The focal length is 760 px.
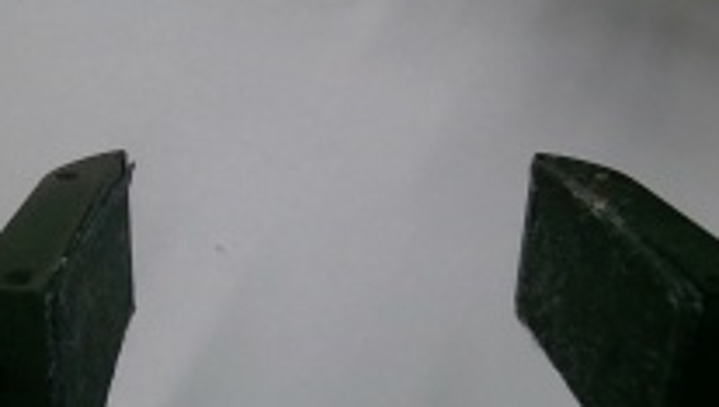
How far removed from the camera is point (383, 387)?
8.09 inches

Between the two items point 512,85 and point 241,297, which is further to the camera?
point 512,85

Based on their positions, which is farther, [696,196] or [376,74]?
[696,196]

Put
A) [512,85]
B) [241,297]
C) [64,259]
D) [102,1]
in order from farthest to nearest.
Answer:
[512,85]
[102,1]
[241,297]
[64,259]

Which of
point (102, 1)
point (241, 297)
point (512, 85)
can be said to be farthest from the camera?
point (512, 85)

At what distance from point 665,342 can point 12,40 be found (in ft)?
0.642

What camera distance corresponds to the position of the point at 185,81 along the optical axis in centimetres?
22.8

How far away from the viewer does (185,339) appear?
0.189m

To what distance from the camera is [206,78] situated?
231mm

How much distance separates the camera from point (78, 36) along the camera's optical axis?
0.720 feet

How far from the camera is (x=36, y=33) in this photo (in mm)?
214

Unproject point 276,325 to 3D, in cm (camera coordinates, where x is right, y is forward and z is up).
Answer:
(-2.3, 20.1, -3.3)

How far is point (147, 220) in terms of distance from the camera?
200 mm

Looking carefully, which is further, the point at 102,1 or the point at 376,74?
the point at 376,74

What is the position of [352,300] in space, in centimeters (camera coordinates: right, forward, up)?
(-0.3, 21.5, -2.7)

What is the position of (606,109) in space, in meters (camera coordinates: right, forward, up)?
(0.091, 0.299, 0.035)

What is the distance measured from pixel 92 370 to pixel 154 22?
6.85 inches

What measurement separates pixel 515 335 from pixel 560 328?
0.447 ft

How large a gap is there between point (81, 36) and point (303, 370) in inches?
4.70

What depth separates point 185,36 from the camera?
0.236 m

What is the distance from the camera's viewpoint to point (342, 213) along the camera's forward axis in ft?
0.747

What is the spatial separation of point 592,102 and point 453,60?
0.058 m

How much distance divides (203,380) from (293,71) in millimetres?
108
